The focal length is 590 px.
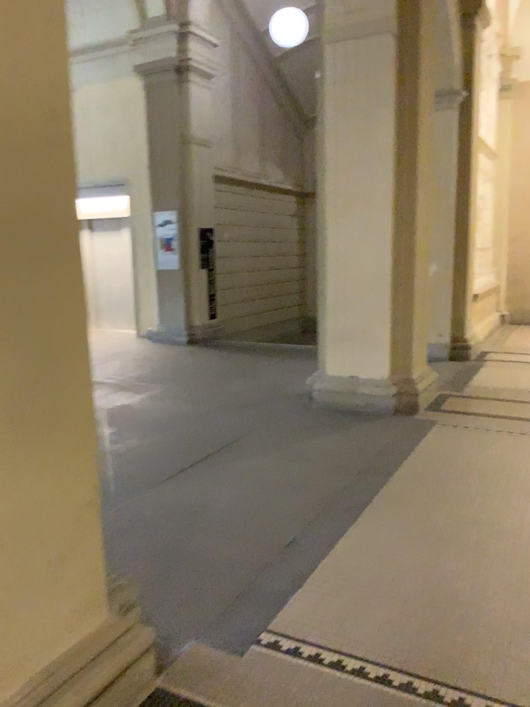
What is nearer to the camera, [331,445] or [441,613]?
[441,613]

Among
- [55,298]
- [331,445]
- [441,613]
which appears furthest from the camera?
[331,445]

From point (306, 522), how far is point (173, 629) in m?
1.03

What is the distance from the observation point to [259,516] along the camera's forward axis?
10.4 ft

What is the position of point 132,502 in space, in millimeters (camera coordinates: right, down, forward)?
(-755, 854, 3355)

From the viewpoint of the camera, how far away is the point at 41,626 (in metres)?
1.63

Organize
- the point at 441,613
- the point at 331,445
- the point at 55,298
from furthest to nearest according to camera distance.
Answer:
the point at 331,445, the point at 441,613, the point at 55,298

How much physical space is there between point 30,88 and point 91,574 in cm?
137

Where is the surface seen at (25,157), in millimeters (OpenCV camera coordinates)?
(-608, -489, 1497)

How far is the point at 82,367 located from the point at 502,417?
4.01 metres

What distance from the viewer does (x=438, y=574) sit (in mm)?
2531

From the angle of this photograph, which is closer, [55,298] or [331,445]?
[55,298]

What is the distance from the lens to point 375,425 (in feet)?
15.7

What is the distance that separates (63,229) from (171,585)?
164cm

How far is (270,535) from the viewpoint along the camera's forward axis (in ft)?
9.66

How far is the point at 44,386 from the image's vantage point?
62.8 inches

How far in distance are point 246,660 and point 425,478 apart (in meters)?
1.91

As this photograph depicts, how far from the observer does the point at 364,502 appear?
3285mm

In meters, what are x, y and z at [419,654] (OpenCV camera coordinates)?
(0.53, 1.04, 2.05)

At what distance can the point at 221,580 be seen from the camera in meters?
2.56

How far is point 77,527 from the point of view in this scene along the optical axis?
173 cm

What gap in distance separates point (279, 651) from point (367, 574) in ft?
2.04
